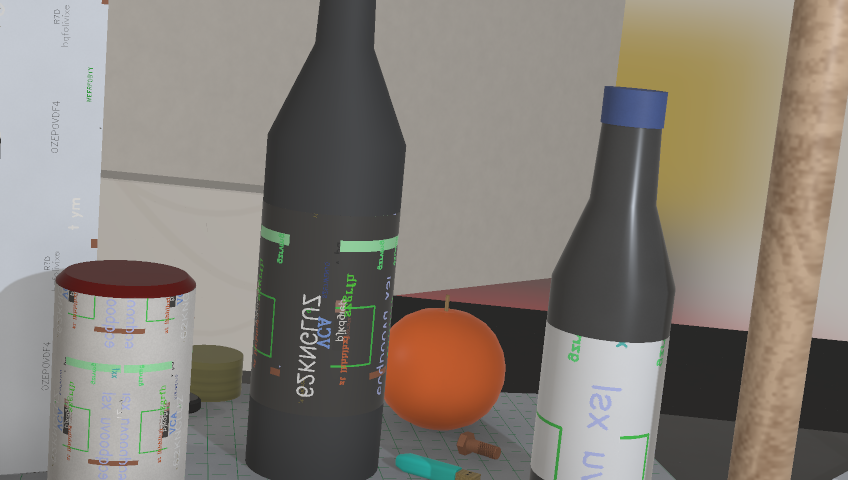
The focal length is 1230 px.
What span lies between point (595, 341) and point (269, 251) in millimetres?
189

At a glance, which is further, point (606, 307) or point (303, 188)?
point (303, 188)

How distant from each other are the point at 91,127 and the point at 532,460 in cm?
28.0

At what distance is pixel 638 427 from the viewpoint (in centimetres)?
58.4

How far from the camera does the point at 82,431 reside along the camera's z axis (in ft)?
1.876

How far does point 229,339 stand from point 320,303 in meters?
2.377

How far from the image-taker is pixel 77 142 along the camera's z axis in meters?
0.627

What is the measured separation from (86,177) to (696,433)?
17.27 inches

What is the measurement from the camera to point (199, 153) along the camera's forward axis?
4416 mm

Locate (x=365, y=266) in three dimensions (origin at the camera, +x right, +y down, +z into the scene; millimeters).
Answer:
(-31, 14, 653)

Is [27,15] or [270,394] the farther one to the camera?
[270,394]

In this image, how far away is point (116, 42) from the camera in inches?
161.86

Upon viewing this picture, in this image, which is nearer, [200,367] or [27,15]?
[27,15]

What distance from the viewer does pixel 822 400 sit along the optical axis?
4.200m

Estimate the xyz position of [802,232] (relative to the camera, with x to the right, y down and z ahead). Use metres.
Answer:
(0.158, -0.003, 0.511)

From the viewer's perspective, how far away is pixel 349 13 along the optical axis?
646 millimetres

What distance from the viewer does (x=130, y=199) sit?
9.634 feet
